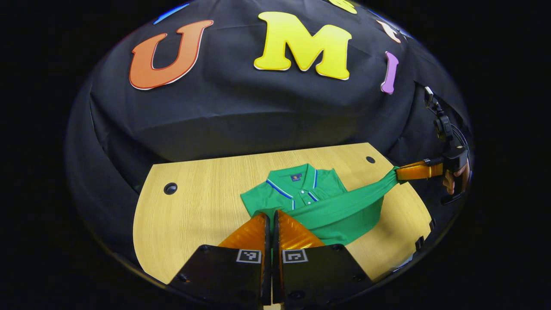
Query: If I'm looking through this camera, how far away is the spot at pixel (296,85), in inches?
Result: Approximately 15 in.
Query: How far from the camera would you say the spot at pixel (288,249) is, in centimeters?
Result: Approximately 7 cm.
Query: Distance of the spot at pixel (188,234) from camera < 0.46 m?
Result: Yes.
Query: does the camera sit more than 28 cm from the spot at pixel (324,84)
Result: Yes.
